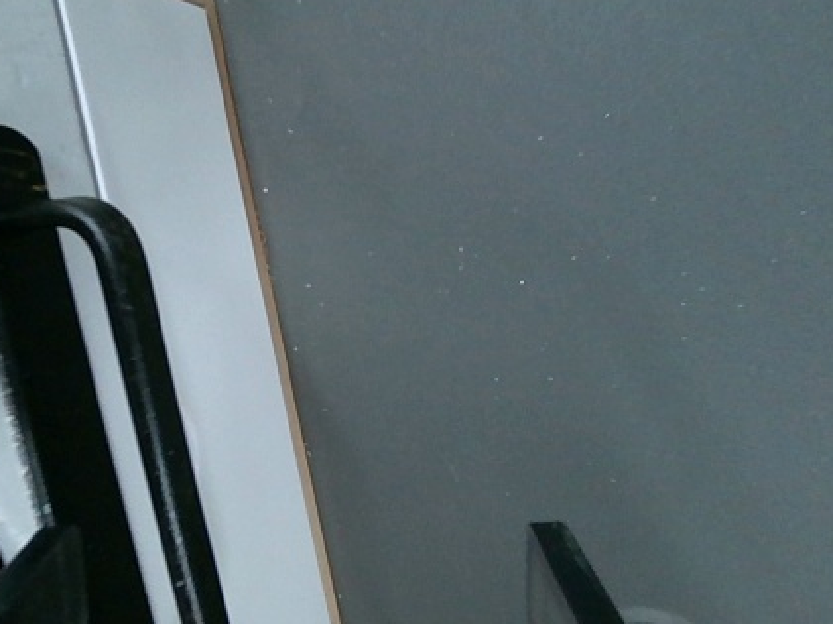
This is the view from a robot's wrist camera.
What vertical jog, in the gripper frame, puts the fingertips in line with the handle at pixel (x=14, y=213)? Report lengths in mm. up 78
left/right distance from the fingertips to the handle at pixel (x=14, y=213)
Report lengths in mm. left 74
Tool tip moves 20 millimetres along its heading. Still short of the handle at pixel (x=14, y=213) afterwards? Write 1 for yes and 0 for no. 1
